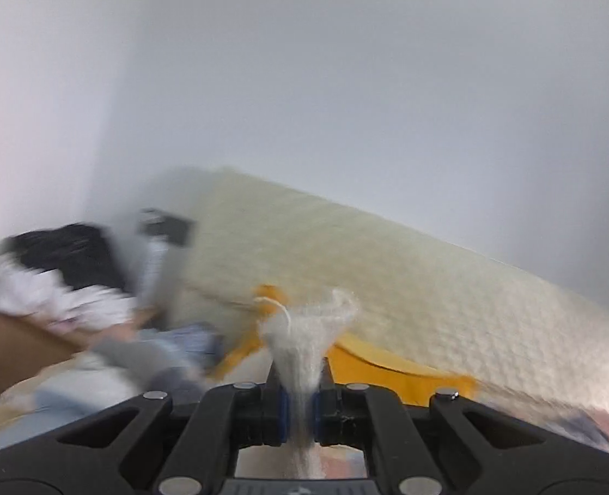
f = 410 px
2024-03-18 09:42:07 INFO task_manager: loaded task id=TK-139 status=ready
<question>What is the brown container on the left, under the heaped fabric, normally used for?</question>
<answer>Storing or carrying things</answer>
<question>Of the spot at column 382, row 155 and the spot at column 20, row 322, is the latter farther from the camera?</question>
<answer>no</answer>
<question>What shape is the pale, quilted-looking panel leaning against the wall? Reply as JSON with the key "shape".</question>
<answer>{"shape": "rectangular"}</answer>
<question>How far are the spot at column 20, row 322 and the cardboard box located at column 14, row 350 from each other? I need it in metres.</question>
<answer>roughly 0.080 m</answer>
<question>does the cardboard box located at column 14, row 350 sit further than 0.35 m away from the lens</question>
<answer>yes</answer>
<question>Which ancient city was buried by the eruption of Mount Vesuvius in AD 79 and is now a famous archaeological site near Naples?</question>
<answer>The city was Pompeii.</answer>
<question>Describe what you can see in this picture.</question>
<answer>Your black gripper is holding a tuft of whitish, fuzzy material in front of a blurry, cluttered room with piles of fabric and a plain pale wall.</answer>
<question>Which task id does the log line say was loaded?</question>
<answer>The loaded task id is TK-139.</answer>
